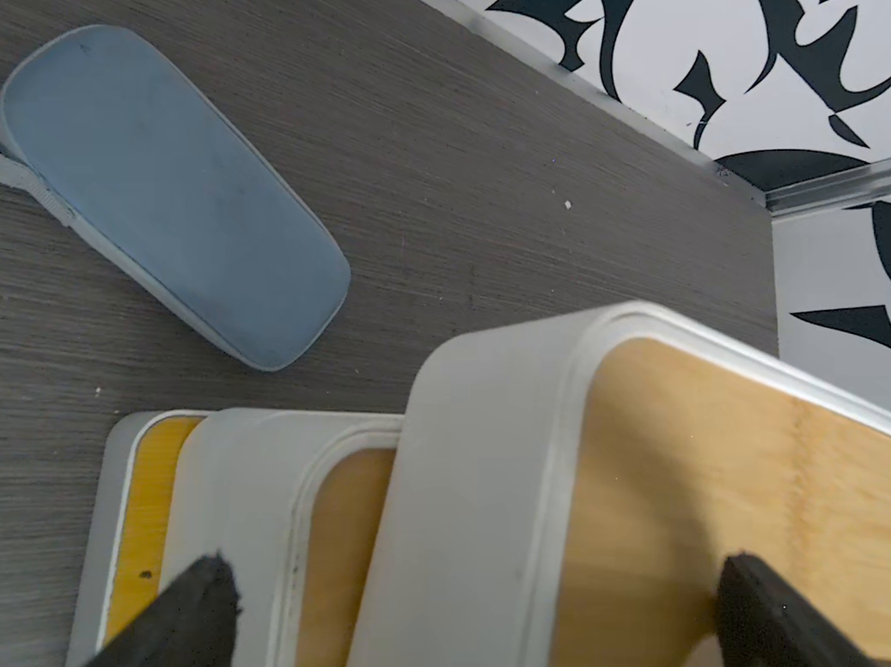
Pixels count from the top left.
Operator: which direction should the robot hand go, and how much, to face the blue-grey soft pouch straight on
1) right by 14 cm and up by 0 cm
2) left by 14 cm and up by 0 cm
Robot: 2) left by 14 cm and up by 0 cm
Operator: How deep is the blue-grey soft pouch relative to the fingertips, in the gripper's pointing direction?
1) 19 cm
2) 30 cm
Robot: 1) 19 cm
